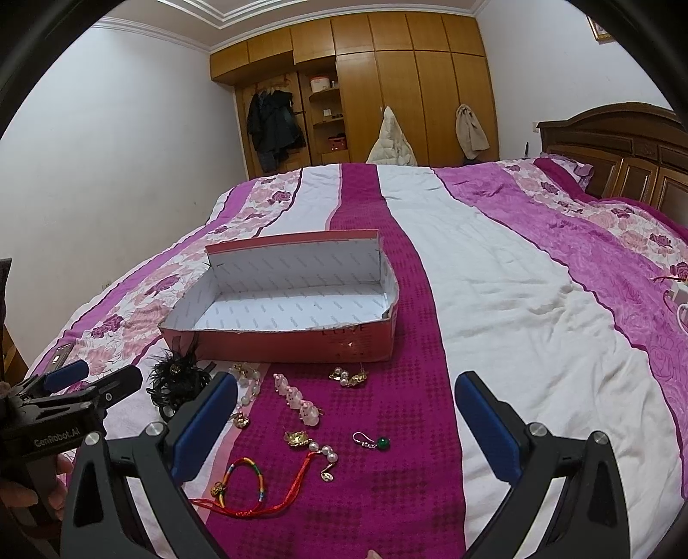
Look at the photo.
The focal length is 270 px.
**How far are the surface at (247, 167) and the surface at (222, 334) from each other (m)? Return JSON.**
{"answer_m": 3.444}

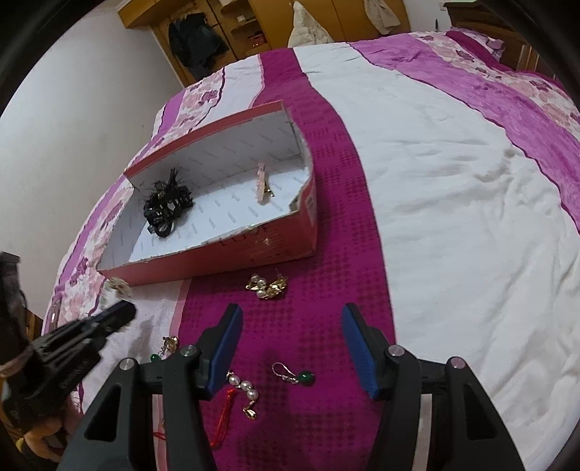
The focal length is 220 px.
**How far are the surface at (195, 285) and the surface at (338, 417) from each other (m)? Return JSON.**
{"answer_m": 0.168}

